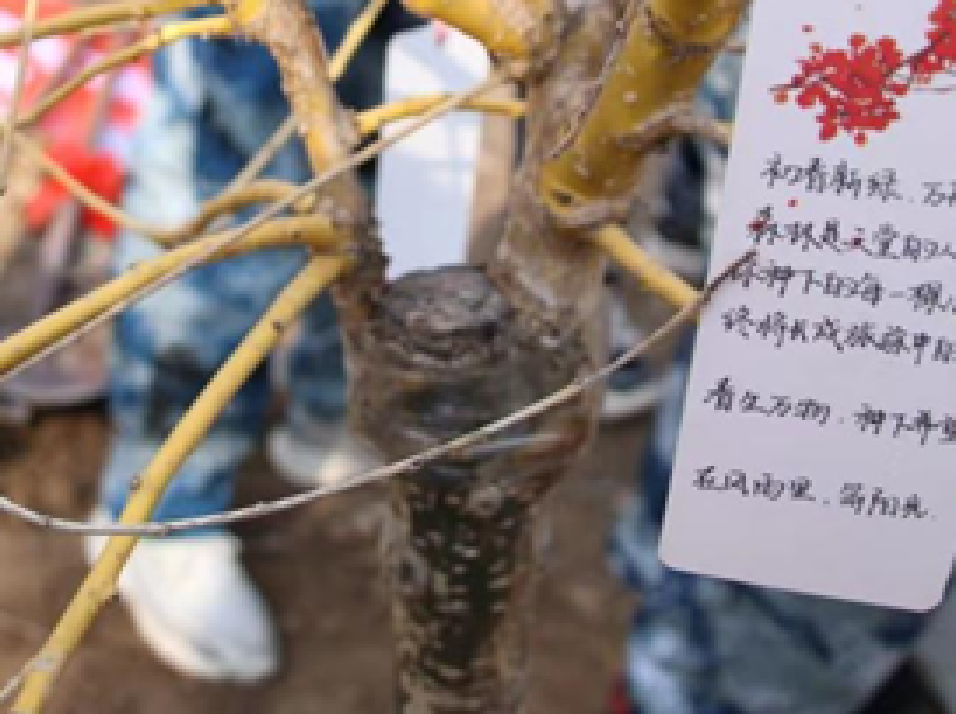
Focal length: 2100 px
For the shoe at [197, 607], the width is 0.12 metres.
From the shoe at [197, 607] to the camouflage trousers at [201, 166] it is 0.38 metres.
